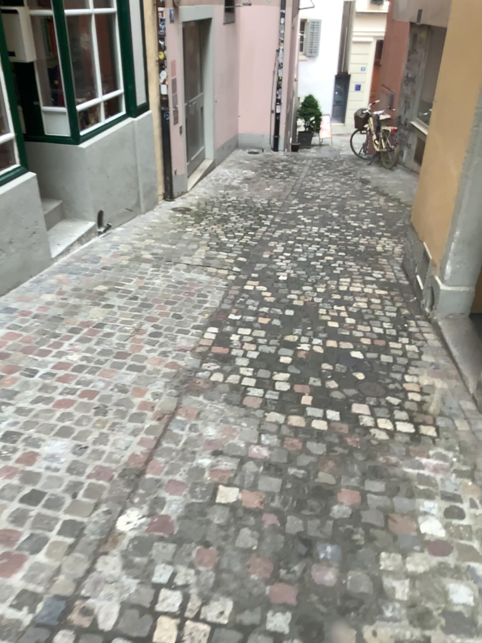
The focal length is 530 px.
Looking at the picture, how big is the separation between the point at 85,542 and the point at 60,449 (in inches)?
21.5

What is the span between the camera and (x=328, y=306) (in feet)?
13.3

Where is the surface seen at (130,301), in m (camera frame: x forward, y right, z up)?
(3.88, -0.80, 0.10)

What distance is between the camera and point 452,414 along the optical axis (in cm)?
283

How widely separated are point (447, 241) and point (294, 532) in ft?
8.08

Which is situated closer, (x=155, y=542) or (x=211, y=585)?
(x=211, y=585)

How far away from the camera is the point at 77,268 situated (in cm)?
437

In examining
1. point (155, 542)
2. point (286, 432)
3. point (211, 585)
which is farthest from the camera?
point (286, 432)

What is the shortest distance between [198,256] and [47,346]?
2.02 metres

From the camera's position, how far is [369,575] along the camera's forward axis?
1.87 meters

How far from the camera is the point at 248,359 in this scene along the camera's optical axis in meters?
3.24

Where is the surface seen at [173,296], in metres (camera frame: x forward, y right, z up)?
(4.03, -0.51, 0.14)

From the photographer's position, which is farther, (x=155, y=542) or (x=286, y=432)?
(x=286, y=432)

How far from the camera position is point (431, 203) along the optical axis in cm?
387

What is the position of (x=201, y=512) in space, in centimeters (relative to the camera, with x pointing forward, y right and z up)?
(210, -15, -78)

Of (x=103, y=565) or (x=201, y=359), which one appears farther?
(x=201, y=359)

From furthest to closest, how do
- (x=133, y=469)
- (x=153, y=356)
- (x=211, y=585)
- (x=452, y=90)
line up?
(x=452, y=90), (x=153, y=356), (x=133, y=469), (x=211, y=585)

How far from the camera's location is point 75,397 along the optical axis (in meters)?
2.74

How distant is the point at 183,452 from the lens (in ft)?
7.95

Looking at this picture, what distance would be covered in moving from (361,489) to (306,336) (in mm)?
1435

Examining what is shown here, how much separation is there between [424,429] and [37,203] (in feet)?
10.7

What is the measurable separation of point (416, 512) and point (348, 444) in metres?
0.47

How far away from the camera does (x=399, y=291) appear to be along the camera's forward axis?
4.35 meters
